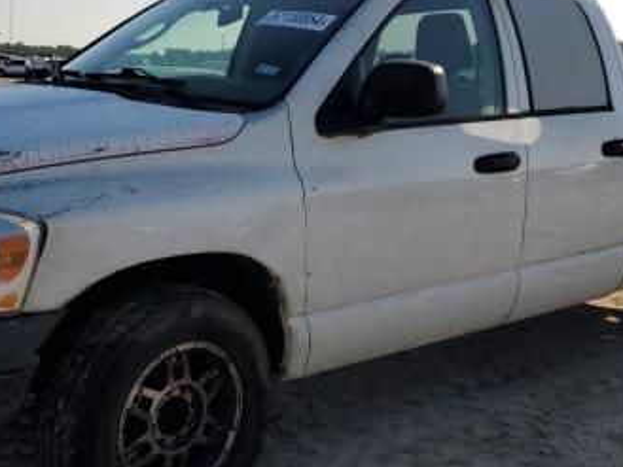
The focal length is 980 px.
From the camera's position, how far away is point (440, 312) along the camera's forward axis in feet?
13.2

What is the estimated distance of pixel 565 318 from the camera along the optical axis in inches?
248

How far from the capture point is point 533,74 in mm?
4401

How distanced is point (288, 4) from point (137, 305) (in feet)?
5.24

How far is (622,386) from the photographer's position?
198 inches

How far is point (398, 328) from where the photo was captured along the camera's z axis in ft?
12.8

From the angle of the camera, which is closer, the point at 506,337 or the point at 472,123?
the point at 472,123

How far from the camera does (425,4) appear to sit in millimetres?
4075

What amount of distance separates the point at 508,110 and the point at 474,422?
1.41 meters

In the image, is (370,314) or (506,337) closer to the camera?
(370,314)

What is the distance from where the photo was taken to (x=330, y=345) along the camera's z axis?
3663 mm

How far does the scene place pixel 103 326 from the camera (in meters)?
2.98

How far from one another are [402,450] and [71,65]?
7.37ft

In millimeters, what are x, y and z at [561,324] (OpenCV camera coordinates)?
(1557, 568, 6155)

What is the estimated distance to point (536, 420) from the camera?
178 inches

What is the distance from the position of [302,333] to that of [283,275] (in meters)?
0.26

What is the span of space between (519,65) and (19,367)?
2593 mm

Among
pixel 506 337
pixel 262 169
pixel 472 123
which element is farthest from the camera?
pixel 506 337

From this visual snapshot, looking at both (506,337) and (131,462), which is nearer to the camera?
(131,462)

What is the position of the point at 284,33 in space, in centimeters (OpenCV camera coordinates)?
(-10, -78, 385)

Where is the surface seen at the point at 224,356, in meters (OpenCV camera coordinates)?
(-0.29, 0.41, 3.28)

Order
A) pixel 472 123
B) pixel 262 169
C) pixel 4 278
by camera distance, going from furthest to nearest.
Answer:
pixel 472 123
pixel 262 169
pixel 4 278

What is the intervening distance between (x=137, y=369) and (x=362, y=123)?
1.24 meters
